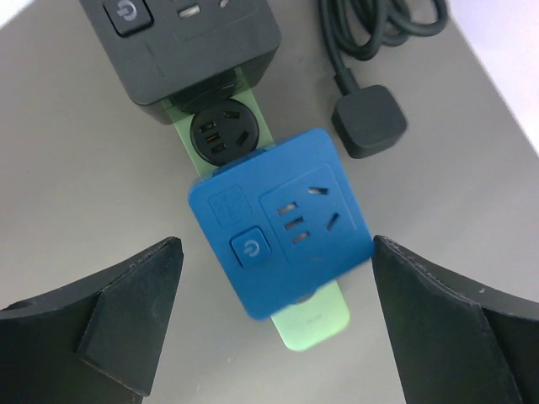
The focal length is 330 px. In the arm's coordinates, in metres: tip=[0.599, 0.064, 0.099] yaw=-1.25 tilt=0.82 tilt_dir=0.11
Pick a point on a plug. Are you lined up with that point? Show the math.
Plug: pixel (369, 119)
Spot straight below the gripper: (275, 244)
Gap right in the picture ≈ 0.062 m
Gap up in the picture ≈ 0.064 m
Picture right, in the arm's axes = (cos(yaw), sin(yaw)) = (cos(-1.25), sin(-1.25)) = (0.315, -0.949)
Picture up, in the arm's axes = (-sin(yaw), cos(yaw)) = (0.949, 0.315)
Move = gap right × picture right + gap up × picture up = 0.062 × (0.315, -0.949) + 0.064 × (0.949, 0.315) = (0.080, -0.039) m
Target = tip + move = (0.599, 0.064) + (0.080, -0.039) = (0.679, 0.025) m
Distance to move = √(0.080² + (-0.039)²) = 0.089 m
Lined up (within 0.02 m)? 0.089 ≥ 0.02, so no
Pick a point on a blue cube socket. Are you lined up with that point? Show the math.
Blue cube socket: pixel (280, 216)
Spot straight below the gripper: (275, 244)
Gap right in the picture ≈ -0.003 m
Gap up in the picture ≈ 0.016 m
Picture right, in the arm's axes = (cos(yaw), sin(yaw)) = (cos(-1.25), sin(-1.25)) = (0.315, -0.949)
Picture up, in the arm's axes = (-sin(yaw), cos(yaw)) = (0.949, 0.315)
Move = gap right × picture right + gap up × picture up = -0.003 × (0.315, -0.949) + 0.016 × (0.949, 0.315) = (0.014, 0.008) m
Target = tip + move = (0.599, 0.064) + (0.014, 0.008) = (0.613, 0.072) m
Distance to move = √(0.014² + 0.008²) = 0.016 m
Lined up (within 0.02 m)? 0.016 < 0.02, so yes
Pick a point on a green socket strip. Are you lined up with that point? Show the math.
Green socket strip: pixel (313, 320)
Spot straight below the gripper: (275, 244)
Gap right in the picture ≈ 0.031 m
Gap up in the picture ≈ -0.056 m
Picture right, in the arm's axes = (cos(yaw), sin(yaw)) = (cos(-1.25), sin(-1.25)) = (0.315, -0.949)
Picture up, in the arm's axes = (-sin(yaw), cos(yaw)) = (0.949, 0.315)
Move = gap right × picture right + gap up × picture up = 0.031 × (0.315, -0.949) + (-0.056) × (0.949, 0.315) = (-0.043, -0.047) m
Target = tip + move = (0.599, 0.064) + (-0.043, -0.047) = (0.556, 0.017) m
Distance to move = √((-0.043)² + (-0.047)²) = 0.064 m
Lined up (within 0.02 m)? 0.064 ≥ 0.02, so no
